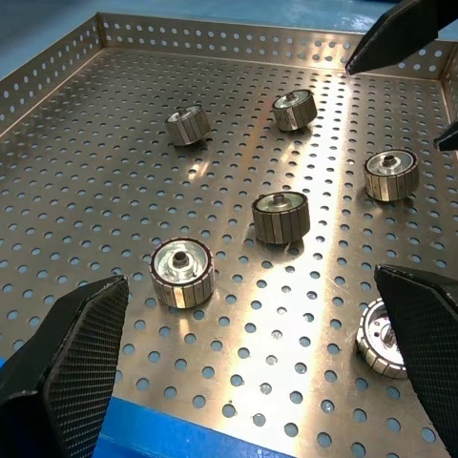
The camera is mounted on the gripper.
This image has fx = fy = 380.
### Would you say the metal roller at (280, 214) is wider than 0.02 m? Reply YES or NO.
YES

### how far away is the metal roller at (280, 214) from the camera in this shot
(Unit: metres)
0.230 m

